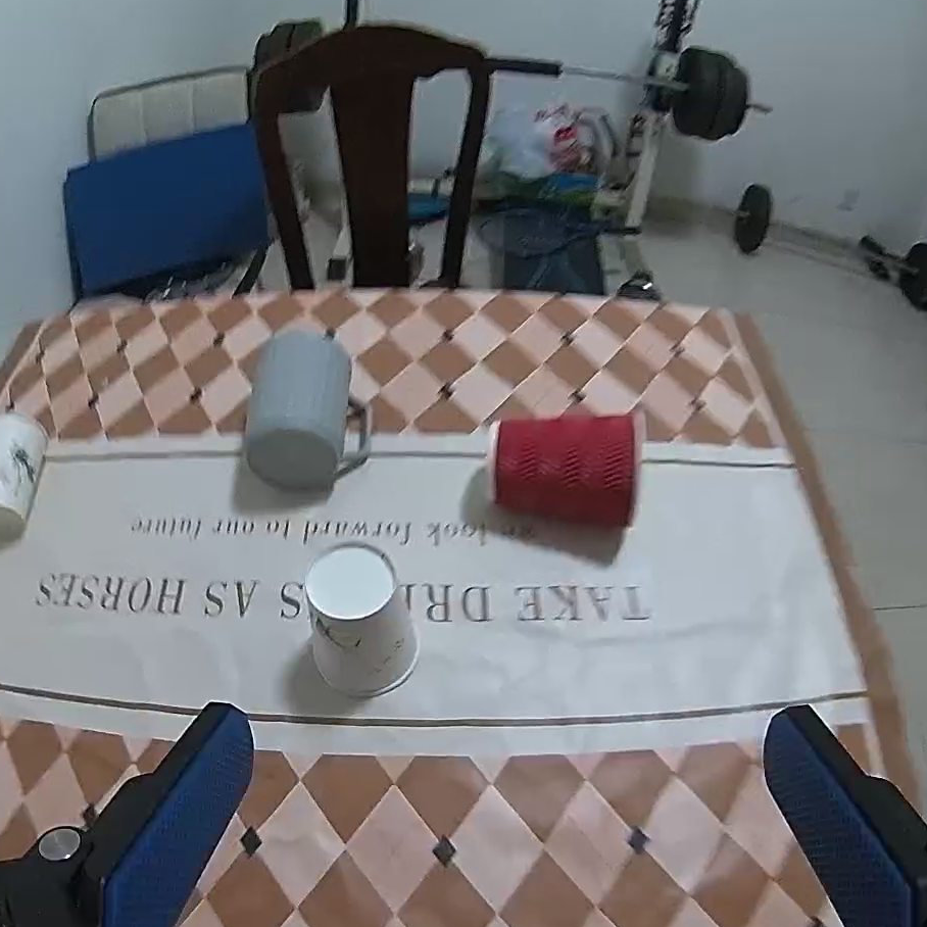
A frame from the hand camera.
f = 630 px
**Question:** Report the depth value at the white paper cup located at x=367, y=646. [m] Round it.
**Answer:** Roughly 0.35m.

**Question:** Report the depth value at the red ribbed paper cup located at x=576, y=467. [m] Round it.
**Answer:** Roughly 0.44m.

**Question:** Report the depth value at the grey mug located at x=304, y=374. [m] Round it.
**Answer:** Roughly 0.45m.

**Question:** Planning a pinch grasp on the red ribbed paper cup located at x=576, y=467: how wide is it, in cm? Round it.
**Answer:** Something like 11cm.

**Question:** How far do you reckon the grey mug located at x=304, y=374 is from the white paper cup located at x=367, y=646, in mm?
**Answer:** They're about 222mm apart.

